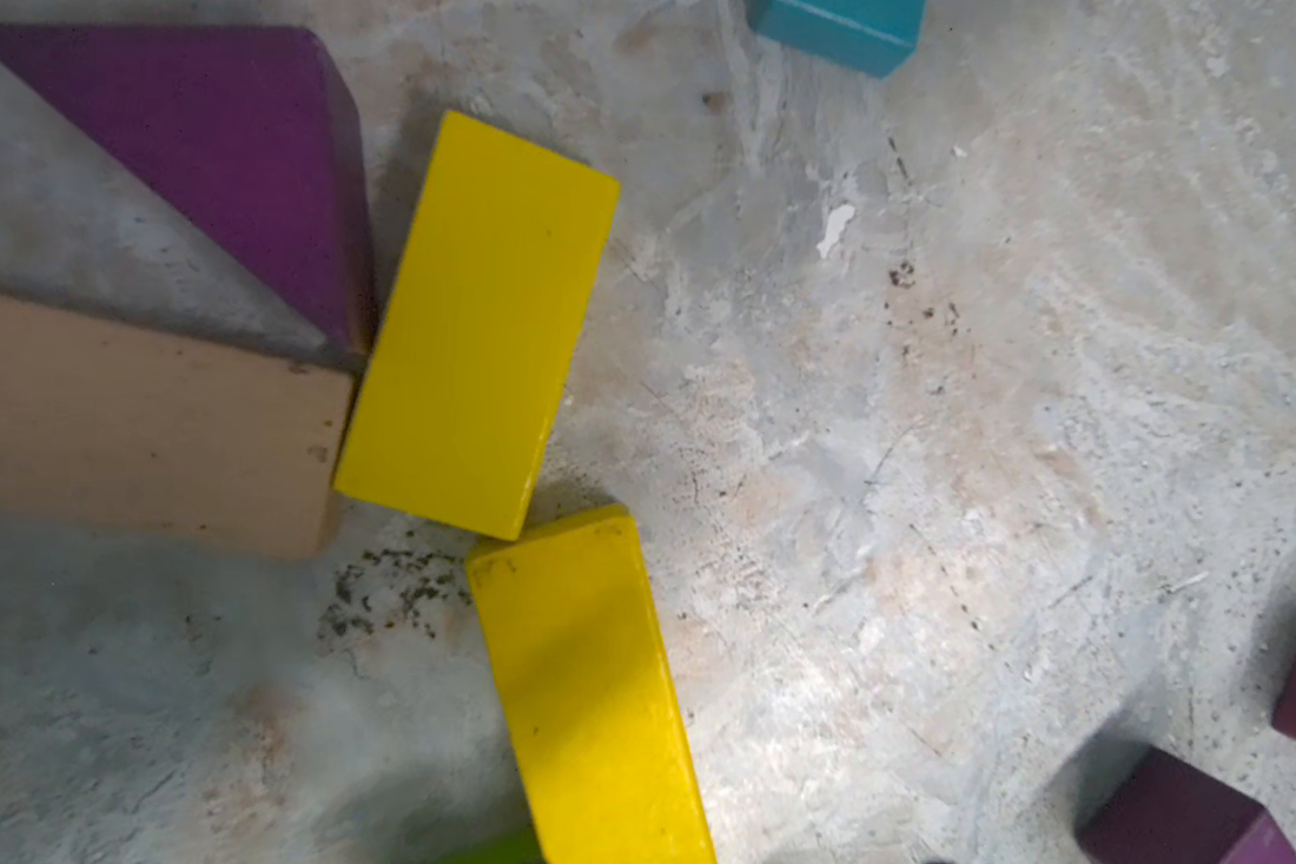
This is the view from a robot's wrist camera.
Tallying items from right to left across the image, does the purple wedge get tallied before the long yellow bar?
No
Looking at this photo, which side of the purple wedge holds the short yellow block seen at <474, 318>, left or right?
Right
